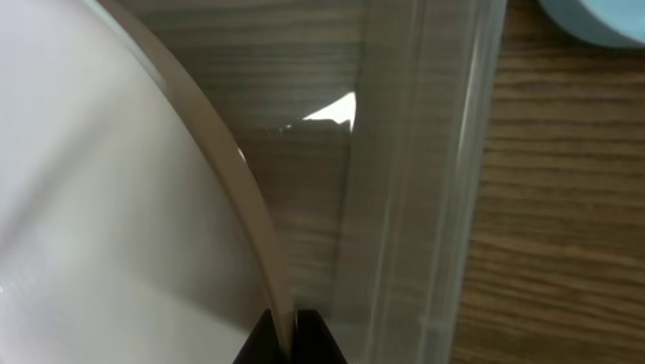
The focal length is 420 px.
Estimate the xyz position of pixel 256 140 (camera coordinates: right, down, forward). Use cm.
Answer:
(-3.8, -2.4, 23.6)

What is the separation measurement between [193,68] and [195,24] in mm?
24

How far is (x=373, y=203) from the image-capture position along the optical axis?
24.1 cm

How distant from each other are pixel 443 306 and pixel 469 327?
0.02m

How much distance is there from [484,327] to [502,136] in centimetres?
11.0

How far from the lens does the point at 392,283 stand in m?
0.24

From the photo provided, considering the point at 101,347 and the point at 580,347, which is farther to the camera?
the point at 580,347

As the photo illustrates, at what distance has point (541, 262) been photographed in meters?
0.24

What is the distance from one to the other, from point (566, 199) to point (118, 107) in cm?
23.3

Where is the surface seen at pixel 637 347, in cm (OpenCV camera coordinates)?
(17.8, 9.4, 25.0)

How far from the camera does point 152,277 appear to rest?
0.14 meters

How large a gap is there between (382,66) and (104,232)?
0.17 m

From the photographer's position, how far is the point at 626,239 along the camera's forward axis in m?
0.24

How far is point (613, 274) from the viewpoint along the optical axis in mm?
246

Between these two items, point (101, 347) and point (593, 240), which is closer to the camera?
point (101, 347)

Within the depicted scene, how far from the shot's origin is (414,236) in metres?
0.24

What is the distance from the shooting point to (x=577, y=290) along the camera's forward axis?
247 millimetres

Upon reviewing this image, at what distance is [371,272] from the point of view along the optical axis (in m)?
0.24

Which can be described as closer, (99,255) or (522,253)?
(99,255)

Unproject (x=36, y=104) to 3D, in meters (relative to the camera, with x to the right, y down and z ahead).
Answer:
(-0.096, -0.026, 0.131)

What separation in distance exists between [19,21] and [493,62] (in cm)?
22.0
